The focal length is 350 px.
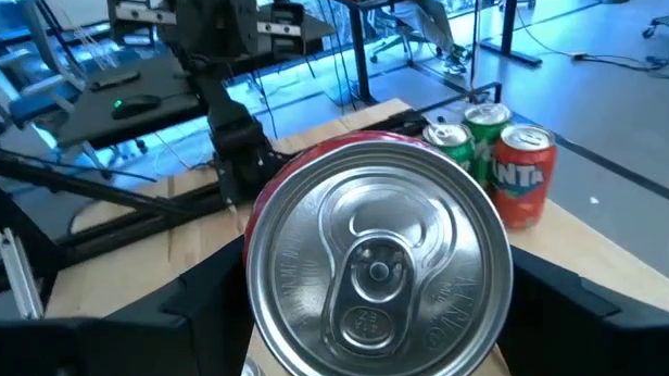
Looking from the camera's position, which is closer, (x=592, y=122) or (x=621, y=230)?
(x=621, y=230)

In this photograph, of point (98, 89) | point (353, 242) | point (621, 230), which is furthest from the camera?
point (621, 230)

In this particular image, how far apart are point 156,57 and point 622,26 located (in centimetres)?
375.8

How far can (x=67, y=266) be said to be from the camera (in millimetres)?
613

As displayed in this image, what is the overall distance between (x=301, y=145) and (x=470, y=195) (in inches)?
28.30

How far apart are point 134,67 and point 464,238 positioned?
146.8 cm

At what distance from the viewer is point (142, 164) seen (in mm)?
2624

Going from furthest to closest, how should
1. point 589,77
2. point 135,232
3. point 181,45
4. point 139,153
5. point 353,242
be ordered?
point 139,153 → point 589,77 → point 135,232 → point 181,45 → point 353,242

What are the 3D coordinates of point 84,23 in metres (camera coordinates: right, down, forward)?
(-1.860, -1.223, 2.616)

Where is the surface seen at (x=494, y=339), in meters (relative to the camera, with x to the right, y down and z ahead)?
(0.035, 0.033, 0.077)

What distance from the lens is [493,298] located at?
0.078 m

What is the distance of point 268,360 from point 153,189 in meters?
0.505

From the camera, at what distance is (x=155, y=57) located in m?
1.309

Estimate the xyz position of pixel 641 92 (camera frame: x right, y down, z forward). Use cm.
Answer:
(196.5, -60.9, 218.8)

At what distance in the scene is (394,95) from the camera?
2.786 m

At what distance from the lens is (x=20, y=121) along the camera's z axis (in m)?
2.329

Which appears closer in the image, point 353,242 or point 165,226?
point 353,242

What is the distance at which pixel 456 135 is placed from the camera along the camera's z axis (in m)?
0.417

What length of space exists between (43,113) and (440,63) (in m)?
3.018

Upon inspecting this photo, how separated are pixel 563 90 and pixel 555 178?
1.019 meters

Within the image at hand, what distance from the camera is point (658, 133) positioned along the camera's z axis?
1847 mm

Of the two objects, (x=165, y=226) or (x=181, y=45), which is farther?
(x=165, y=226)

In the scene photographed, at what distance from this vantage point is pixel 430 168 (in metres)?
0.082
